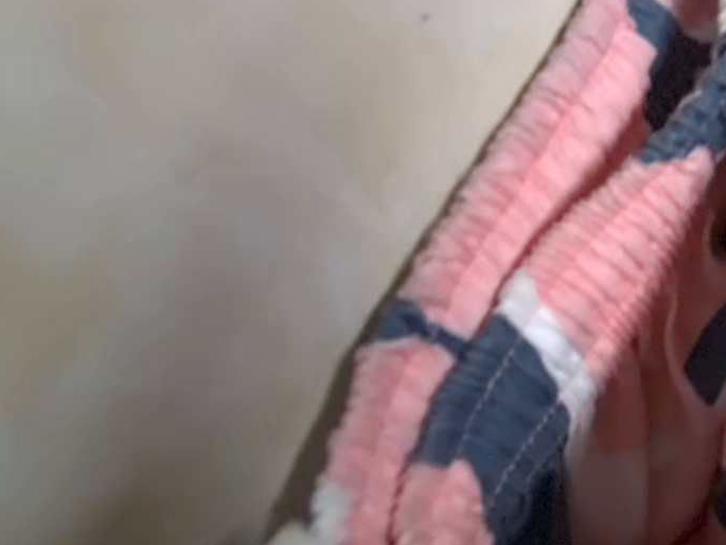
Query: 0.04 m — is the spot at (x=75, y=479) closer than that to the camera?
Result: No
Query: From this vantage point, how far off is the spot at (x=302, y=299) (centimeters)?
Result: Maybe 10.4 cm.
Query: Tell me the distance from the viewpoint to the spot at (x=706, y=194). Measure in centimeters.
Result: Somewhere near 10.2 cm.
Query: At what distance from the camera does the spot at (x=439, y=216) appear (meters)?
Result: It's 0.110 m away.
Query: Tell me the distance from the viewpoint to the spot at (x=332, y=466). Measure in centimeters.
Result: The camera is 9.8 cm from the spot at (x=332, y=466).
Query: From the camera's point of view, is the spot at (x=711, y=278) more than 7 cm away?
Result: Yes
